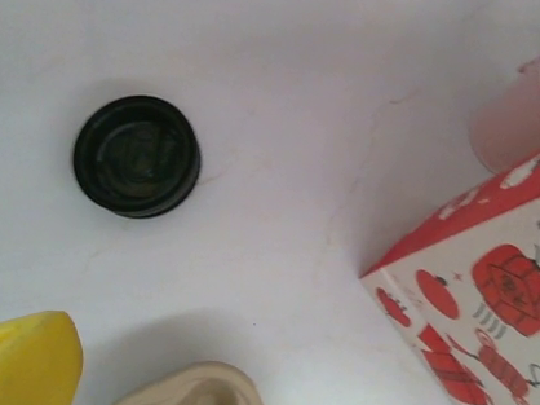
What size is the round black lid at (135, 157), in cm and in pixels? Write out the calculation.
Real size ≈ 9.1 cm
Opposite edges: (72, 157), (200, 157)
Size in the image = 200 − 72 = 128 px
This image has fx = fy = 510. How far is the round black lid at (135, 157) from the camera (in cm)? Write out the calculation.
Distance = focal length × real size / size in the image = 510 × 9.1 / 128 = 36.3 cm
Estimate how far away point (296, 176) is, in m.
0.45
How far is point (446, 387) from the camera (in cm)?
40.4
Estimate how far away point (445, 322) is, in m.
0.34
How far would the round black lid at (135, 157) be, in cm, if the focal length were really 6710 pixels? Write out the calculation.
Distance = focal length × real size / size in the image = 6710 × 9.1 / 128 = 477.0 cm
